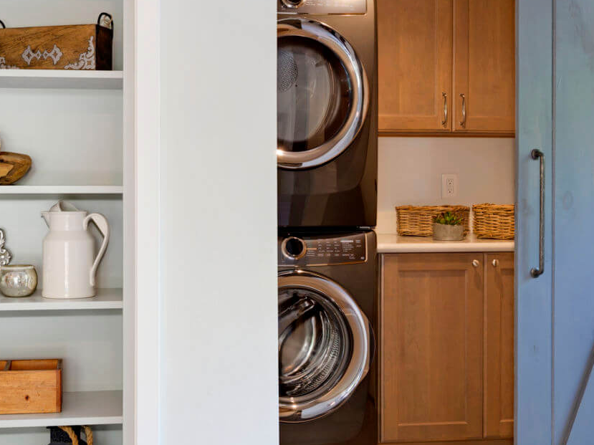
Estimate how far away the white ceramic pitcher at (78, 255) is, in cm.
241.0
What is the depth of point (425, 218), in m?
4.359
